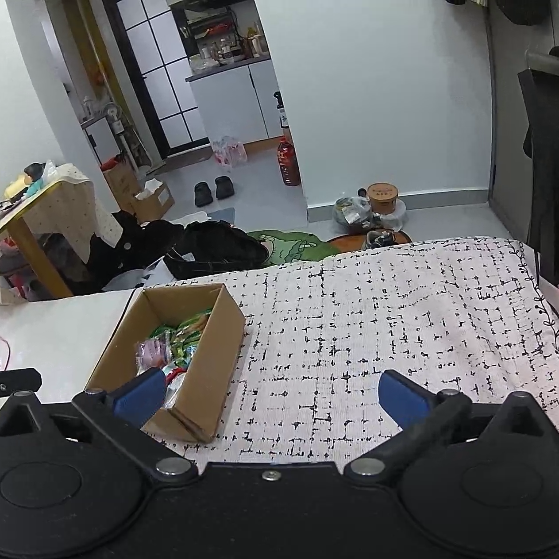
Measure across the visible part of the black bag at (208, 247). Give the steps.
Physical span ≈ 37.6 cm
Opposite edges: (165, 254), (257, 240)
Span in the image = √((257 - 165)² + (254 - 240)²) = 93 px
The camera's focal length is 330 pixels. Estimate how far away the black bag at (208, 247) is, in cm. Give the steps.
Distance = focal length · physical span / span in the image = 330 · 37.6 / 93 = 133.4 cm
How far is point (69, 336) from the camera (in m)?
0.630
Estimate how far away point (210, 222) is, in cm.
131.1
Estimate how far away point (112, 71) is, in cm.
240.3
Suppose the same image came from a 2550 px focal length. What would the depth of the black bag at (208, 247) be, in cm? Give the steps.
Distance = focal length · physical span / span in the image = 2550 · 37.6 / 93 = 1031.0 cm
